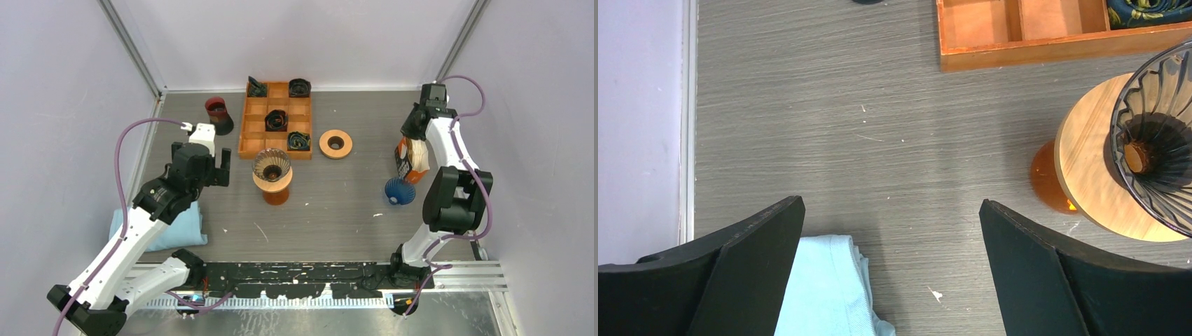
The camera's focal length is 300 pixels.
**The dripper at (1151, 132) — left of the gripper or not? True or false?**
false

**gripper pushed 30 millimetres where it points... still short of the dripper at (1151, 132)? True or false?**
true

